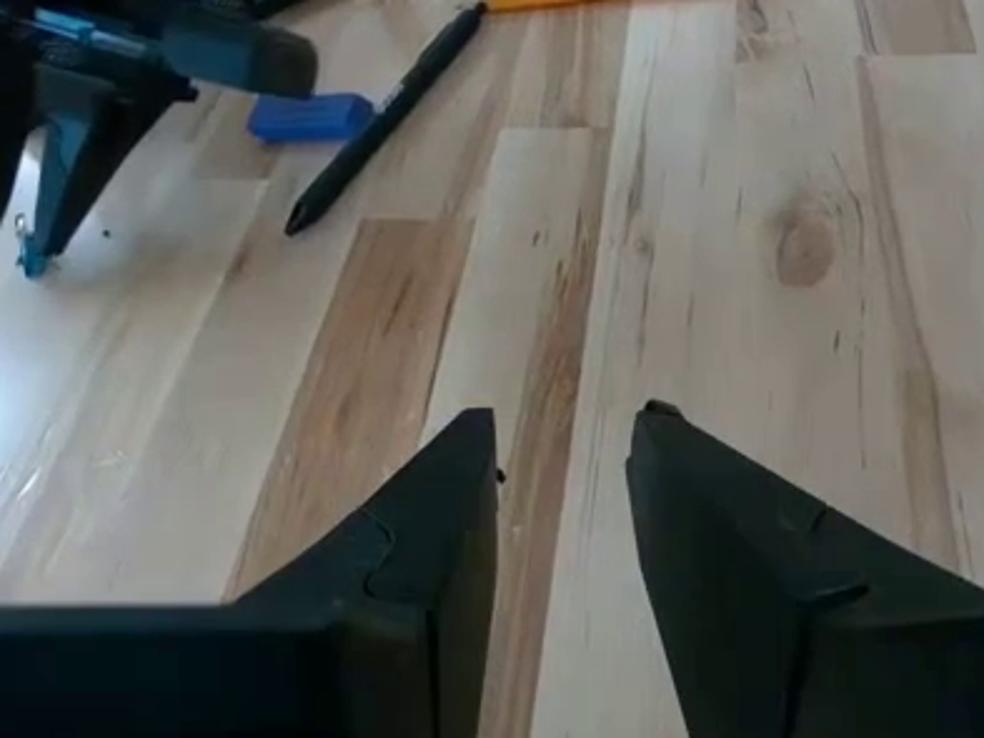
If this photo were cut into a left photo and a right photo, which one, right or left, would the purple-blue marker at 309,116 mostly fit into?
left

When the gripper slides sideways to push the purple-blue marker at 309,116, which side of the gripper trails, left or right, from the camera's view?
right

